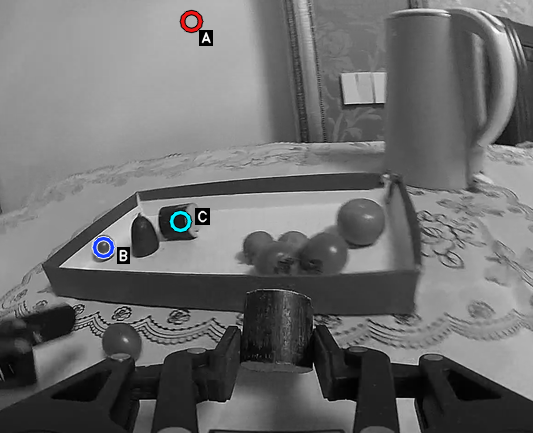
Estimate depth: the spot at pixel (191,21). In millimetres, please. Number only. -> 918
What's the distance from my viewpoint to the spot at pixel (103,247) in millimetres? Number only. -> 328
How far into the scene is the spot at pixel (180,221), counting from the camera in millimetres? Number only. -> 333
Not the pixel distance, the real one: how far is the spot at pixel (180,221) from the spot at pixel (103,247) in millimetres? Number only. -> 87
